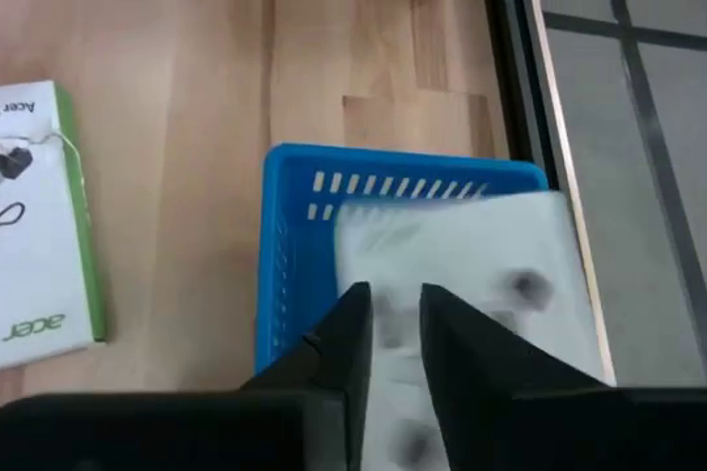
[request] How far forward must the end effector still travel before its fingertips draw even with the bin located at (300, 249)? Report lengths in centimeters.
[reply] 8.6 centimeters
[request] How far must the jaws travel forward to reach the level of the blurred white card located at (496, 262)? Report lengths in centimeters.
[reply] 6.6 centimeters
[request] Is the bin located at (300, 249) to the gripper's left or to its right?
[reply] left
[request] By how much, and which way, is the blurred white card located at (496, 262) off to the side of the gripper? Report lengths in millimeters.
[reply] right 45 millimeters
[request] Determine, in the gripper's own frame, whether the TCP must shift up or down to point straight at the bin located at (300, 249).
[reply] down
